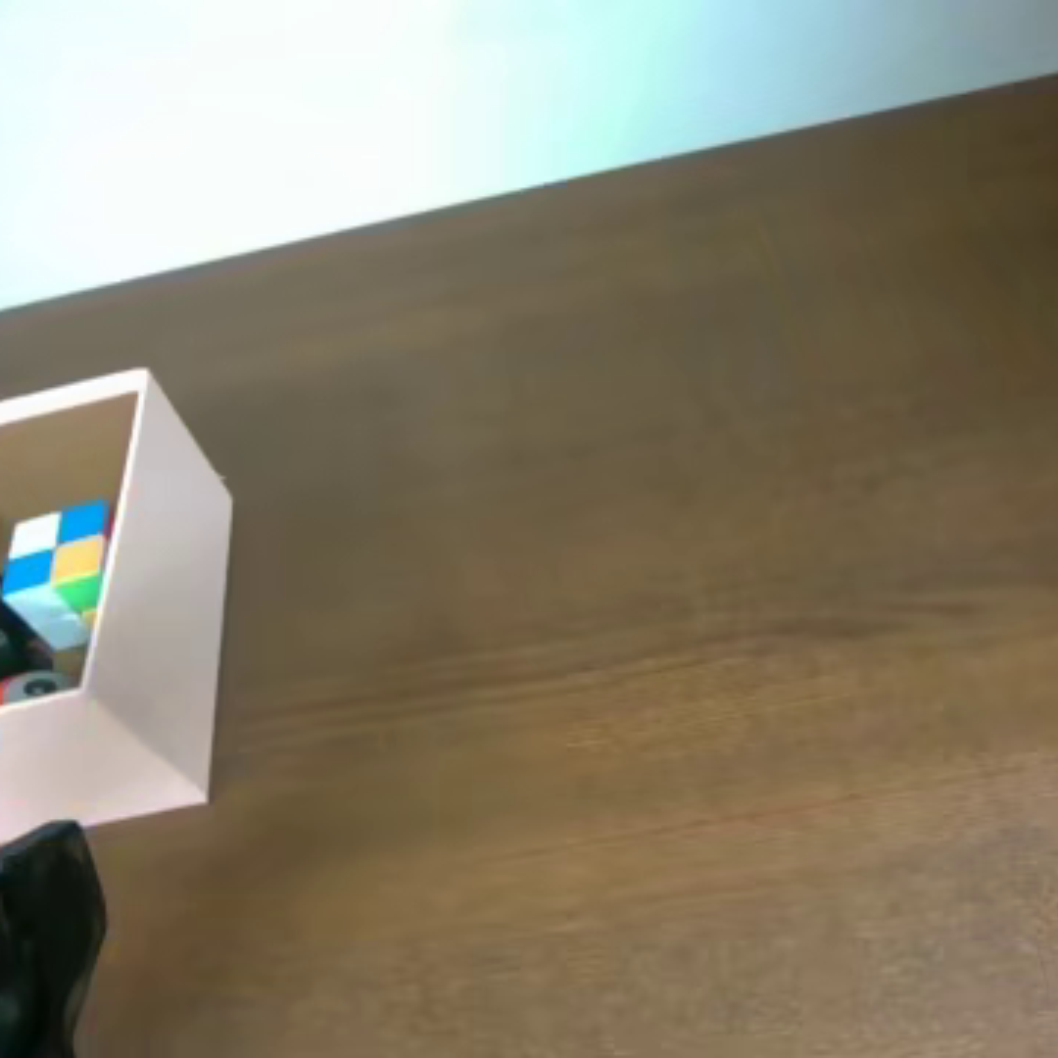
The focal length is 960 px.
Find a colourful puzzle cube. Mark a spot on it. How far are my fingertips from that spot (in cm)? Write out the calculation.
Where the fingertips would meet: at (556, 876), depth: about 9.5 cm
Colourful puzzle cube: at (60, 542), depth: about 47.6 cm
Forward = object depth - fingertip depth = 47.6 - 9.5 = 38.1 cm
Right of the fingertips: about -24.9 cm
Down from the fingertips: about -2.6 cm
Straight-line distance = sqrt(forward^2 + right^2 + down^2) = sqrt(38.1^2 + (-24.9)^2 + (-2.6)^2) = 45.6 cm
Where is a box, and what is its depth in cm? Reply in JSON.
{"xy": [86, 753], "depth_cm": 38.2}
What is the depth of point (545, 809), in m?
0.402
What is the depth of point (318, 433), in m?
0.573
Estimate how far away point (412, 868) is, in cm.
39.6
